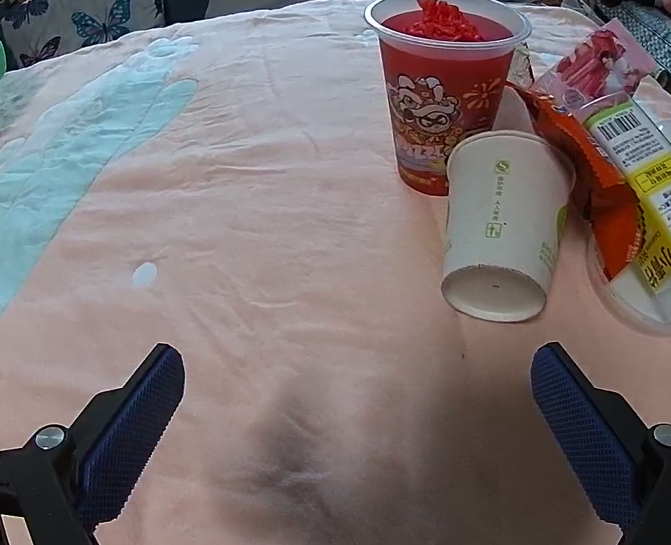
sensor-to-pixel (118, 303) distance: 238mm
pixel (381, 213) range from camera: 261mm
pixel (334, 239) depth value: 252mm
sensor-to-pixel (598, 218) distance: 208mm
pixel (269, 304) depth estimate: 230mm
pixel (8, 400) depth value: 196mm
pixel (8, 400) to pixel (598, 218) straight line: 363mm
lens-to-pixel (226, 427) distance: 190mm
